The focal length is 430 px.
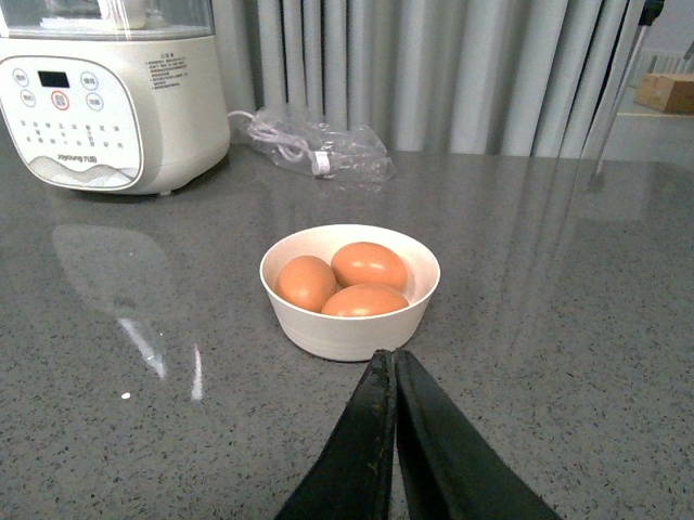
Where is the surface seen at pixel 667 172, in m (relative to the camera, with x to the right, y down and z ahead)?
(0.455, -0.132, 0.609)

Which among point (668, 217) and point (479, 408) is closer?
point (479, 408)

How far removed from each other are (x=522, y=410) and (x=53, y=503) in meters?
0.24

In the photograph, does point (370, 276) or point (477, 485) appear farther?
point (370, 276)

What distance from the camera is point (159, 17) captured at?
0.50m

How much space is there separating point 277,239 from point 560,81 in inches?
19.38

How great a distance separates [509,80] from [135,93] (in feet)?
1.72

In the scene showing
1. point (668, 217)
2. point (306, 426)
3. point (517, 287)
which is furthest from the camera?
point (668, 217)

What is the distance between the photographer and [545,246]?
417 mm

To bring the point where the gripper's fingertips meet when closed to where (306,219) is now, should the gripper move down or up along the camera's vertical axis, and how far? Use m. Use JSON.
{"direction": "up", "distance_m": 0.072}

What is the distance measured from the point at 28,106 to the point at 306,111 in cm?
34.3

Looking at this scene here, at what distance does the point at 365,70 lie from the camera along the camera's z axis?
0.64m

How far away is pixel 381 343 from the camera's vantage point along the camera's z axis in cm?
26.0

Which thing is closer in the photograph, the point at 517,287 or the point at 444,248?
the point at 517,287

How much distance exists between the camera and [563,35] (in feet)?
1.95

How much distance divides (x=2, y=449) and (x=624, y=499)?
1.002ft

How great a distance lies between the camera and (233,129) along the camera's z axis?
2.225ft

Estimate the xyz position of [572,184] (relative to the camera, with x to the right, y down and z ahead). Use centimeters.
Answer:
(29.7, -10.7, 57.0)

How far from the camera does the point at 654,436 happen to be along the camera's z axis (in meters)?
0.23

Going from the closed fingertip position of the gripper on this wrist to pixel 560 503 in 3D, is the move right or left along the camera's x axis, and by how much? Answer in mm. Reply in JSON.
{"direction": "right", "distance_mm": 90}

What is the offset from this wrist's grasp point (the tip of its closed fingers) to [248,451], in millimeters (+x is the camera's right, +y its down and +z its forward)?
(-58, 72, 118)

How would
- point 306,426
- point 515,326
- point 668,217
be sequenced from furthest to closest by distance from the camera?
point 668,217 → point 515,326 → point 306,426

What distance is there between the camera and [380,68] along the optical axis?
2.128 feet

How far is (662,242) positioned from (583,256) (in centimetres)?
9.8

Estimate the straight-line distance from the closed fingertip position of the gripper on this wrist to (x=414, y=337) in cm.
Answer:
20.1

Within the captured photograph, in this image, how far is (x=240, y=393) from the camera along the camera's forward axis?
0.822 feet

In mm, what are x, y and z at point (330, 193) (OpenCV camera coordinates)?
(-22, -88, 528)
